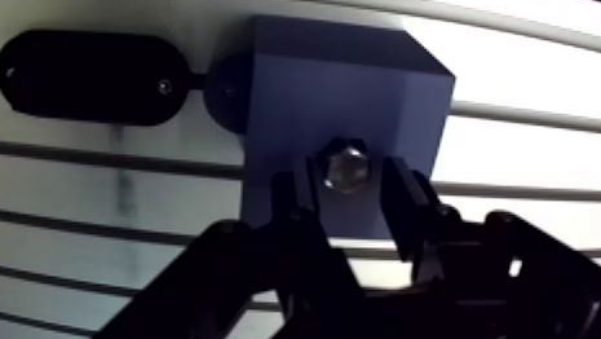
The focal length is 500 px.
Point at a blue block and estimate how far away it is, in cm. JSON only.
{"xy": [349, 83], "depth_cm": 17.3}
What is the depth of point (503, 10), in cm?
22.8
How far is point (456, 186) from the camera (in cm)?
27.8
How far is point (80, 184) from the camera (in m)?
0.273
